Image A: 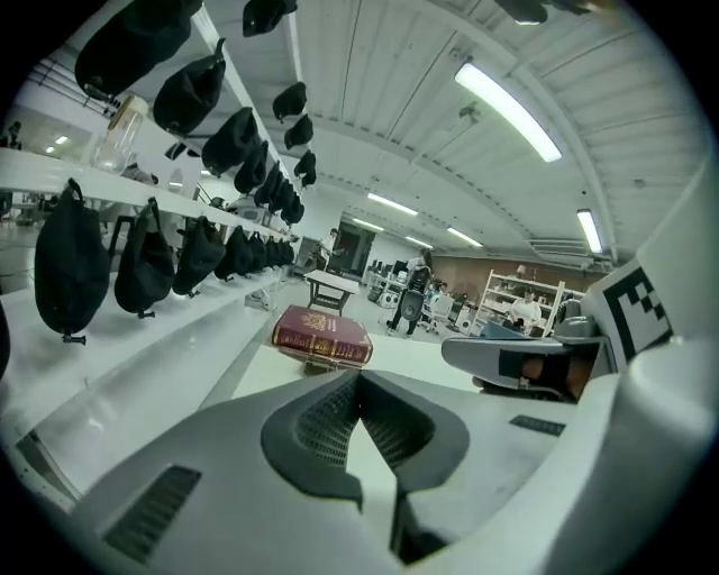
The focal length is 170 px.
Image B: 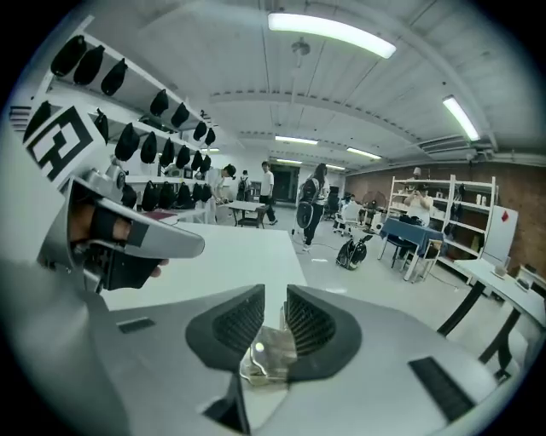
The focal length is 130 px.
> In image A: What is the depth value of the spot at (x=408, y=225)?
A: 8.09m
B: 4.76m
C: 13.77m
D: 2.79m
B
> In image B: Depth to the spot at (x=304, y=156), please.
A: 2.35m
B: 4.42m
B
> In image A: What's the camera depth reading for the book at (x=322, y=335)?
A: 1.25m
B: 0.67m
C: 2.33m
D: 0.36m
D
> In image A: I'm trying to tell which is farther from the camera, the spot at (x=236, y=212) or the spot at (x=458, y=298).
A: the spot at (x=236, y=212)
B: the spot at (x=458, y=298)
B
